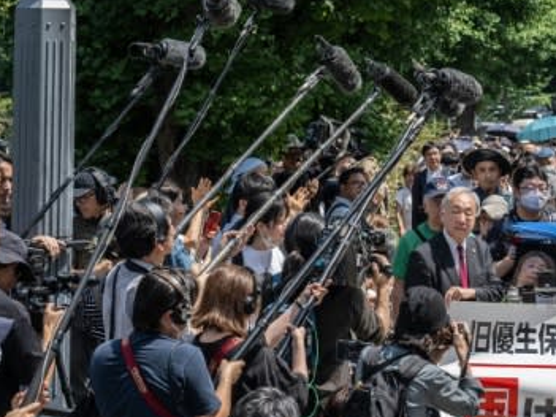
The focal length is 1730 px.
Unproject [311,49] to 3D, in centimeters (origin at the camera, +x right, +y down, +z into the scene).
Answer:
(38, -183, 1987)

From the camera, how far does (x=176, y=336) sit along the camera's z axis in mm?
6462

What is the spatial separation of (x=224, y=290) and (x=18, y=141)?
1640mm

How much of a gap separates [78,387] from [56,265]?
1.14m

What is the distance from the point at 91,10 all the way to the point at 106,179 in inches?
371

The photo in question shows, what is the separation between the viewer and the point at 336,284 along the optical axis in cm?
838

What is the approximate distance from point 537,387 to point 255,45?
9692mm

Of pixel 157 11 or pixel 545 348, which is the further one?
pixel 157 11

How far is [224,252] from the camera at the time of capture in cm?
826

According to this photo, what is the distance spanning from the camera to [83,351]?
29.4 ft

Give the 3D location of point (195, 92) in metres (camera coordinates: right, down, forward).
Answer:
(-0.90, -1.27, 19.01)

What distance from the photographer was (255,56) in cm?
1893

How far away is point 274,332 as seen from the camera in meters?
7.45

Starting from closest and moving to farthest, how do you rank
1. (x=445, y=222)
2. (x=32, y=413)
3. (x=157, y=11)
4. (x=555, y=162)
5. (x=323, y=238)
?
(x=32, y=413), (x=323, y=238), (x=445, y=222), (x=157, y=11), (x=555, y=162)

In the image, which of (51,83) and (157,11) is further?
(157,11)

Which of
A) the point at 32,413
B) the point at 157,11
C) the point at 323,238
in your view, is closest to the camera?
the point at 32,413

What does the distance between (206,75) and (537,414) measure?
402 inches

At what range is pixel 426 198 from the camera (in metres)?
10.6

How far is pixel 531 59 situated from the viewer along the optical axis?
50.6 metres

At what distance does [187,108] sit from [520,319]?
9.75 metres

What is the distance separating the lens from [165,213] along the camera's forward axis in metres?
8.22

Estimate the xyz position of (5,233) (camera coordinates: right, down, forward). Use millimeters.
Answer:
(-1174, 108, 7569)
